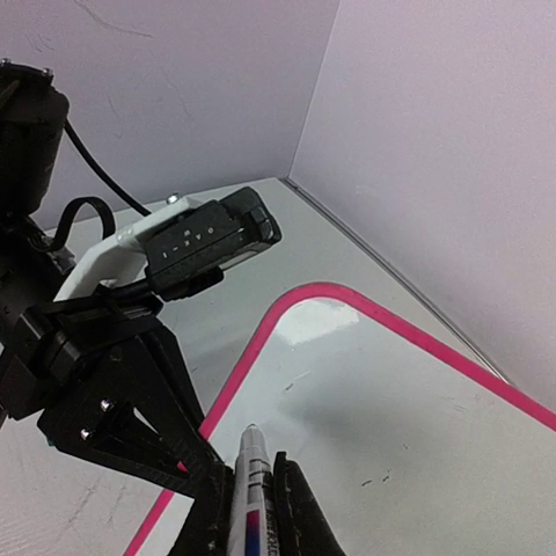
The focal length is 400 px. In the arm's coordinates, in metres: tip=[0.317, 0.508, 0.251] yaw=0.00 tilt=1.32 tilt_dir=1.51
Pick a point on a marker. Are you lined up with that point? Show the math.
Marker: pixel (253, 533)
Where the gripper would land, going straight down: (260, 478)
Error right in the image ≈ -0.007 m
Error up in the image ≈ -0.020 m
Image right, in the arm's axes = (cos(yaw), sin(yaw)) = (cos(0.00), sin(0.00)) = (1.000, 0.000)
Image up, in the arm's axes = (-sin(yaw), cos(yaw)) = (0.000, 1.000)
Move = error right × image right + error up × image up = -0.007 × (1.000, 0.000) + (-0.020) × (0.000, 1.000) = (-0.007, -0.020) m
Target = tip + move = (0.317, 0.508) + (-0.007, -0.020) = (0.310, 0.488) m
Distance to move = √((-0.007)² + (-0.020)²) = 0.021 m
Lined up (within 0.02 m)? 0.021 ≥ 0.02, so no
